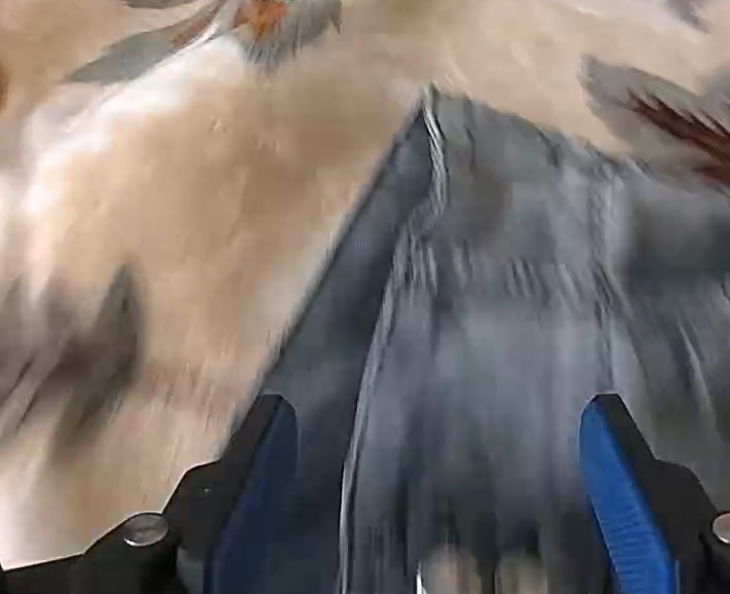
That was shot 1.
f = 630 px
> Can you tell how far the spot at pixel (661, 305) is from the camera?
0.184 m.
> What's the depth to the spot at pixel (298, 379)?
0.176 m.
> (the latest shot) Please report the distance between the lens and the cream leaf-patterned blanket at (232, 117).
0.196 m.
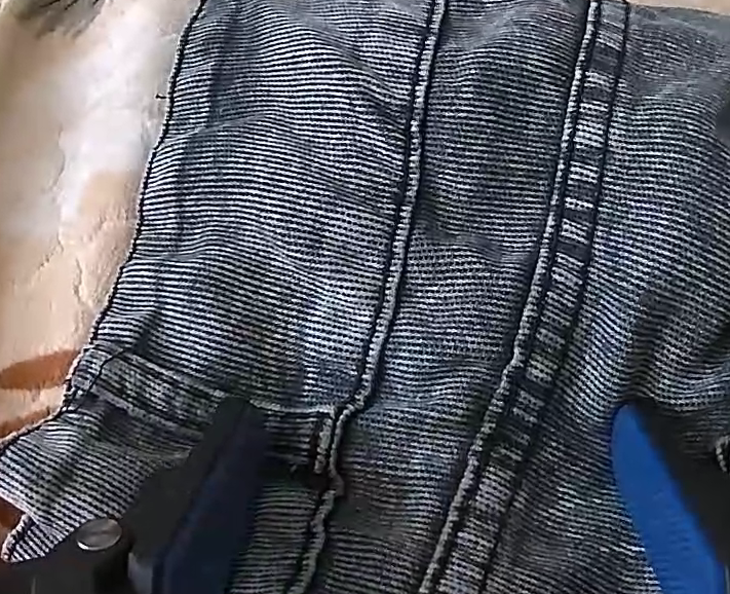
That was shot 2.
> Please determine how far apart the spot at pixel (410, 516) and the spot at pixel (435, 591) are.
0.013 m.
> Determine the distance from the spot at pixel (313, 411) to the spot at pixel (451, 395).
0.023 m.
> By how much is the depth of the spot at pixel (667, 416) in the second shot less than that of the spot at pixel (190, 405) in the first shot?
0.083 m.
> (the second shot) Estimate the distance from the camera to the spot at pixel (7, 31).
0.194 m.
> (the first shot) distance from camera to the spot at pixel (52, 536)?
0.150 m.
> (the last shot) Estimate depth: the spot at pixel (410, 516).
0.095 m.
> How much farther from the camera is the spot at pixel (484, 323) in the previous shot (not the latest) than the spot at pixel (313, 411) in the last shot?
0.073 m.
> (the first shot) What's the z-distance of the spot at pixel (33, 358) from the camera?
0.169 m.
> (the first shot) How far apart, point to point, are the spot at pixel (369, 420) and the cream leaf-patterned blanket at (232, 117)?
0.105 m.
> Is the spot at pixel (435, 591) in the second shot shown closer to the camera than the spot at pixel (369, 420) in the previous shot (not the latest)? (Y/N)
Y.
